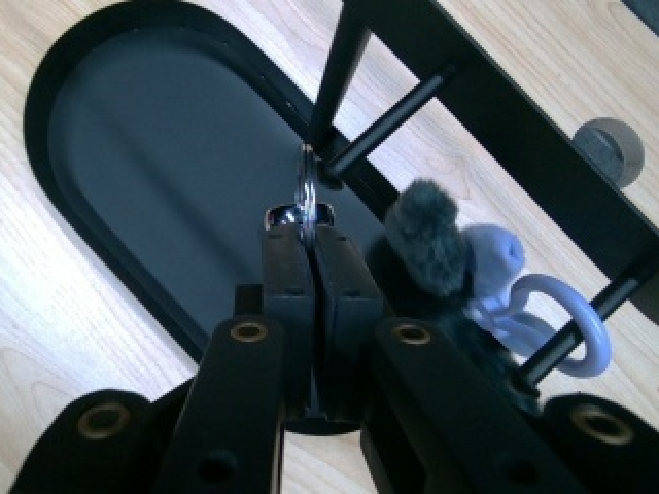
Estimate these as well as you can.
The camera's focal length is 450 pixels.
- How long do you think the grey fuzzy pom is?
(A) 2.4 centimetres
(B) 3.7 centimetres
(C) 5.8 centimetres
(D) 8.9 centimetres
- (B) 3.7 centimetres
- So which is further, the black rack or the grey fuzzy pom?
(A) the black rack
(B) the grey fuzzy pom
- (B) the grey fuzzy pom
- For a two-finger grasp, how wide is the grey fuzzy pom?
- 2.1 centimetres
- Which has the larger distance to the camera, the round tape-like disc or the pale lilac charm?
(A) the round tape-like disc
(B) the pale lilac charm
- (A) the round tape-like disc
